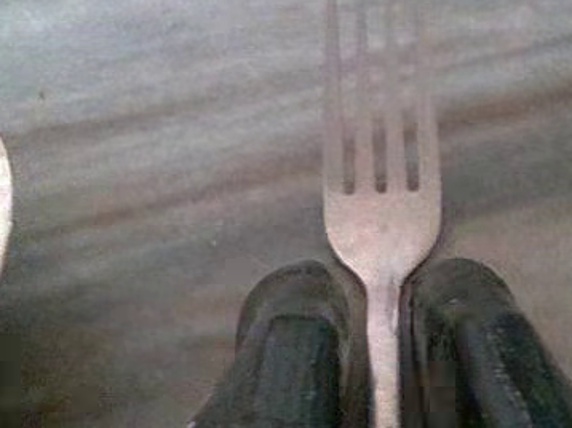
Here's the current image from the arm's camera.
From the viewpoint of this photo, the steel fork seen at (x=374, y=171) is 12.1 centimetres away.
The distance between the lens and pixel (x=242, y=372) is 7.9 centimetres.
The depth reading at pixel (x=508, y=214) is 10.8 centimetres.
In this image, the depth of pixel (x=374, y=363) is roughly 10.2 centimetres.
